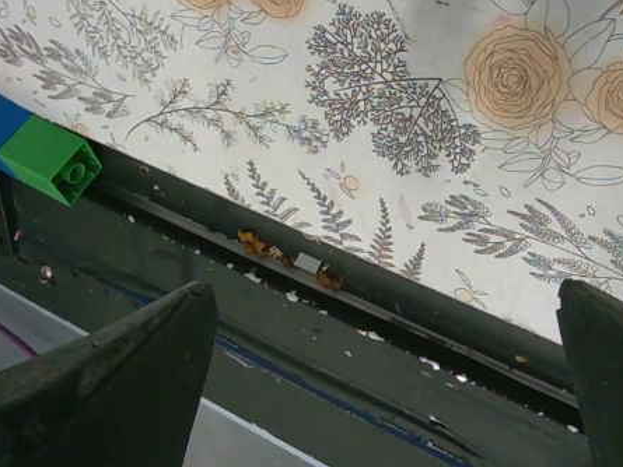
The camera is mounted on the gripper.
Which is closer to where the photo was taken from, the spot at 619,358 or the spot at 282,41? Between the spot at 282,41 and the spot at 619,358, the nearer to the camera turns out to be the spot at 619,358.
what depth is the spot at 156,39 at The estimated depth of the spot at 156,39 from the camera is 11.9 inches.
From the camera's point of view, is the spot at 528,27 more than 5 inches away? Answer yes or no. Yes.
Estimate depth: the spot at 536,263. Measured from the camera, the spot at 536,263 is 9.7 inches away.
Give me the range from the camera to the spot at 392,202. Relative to the camera, the spot at 392,202 sits at a depth of 10.7 inches.
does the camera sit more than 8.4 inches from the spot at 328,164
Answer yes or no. Yes.
